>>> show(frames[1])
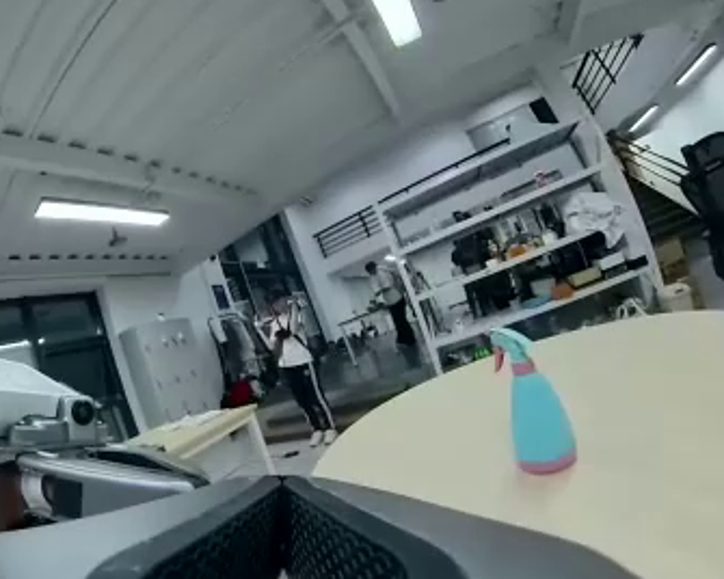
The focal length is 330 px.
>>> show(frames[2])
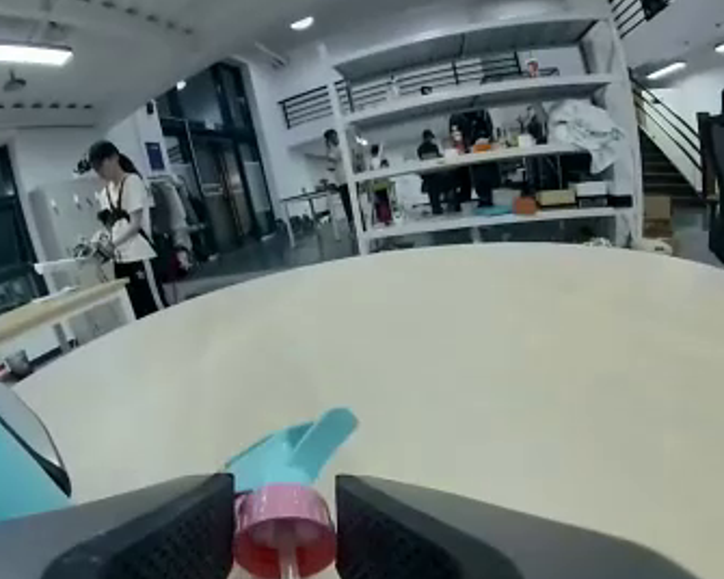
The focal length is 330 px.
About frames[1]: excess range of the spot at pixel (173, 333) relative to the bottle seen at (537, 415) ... 3.1 m
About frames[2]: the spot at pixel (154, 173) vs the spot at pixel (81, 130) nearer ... the spot at pixel (81, 130)
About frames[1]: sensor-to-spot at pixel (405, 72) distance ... 2.6 m
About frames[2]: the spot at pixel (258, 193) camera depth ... 5.7 m
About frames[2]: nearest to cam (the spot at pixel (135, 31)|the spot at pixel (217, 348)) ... the spot at pixel (217, 348)
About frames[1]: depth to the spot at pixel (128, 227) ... 2.9 m
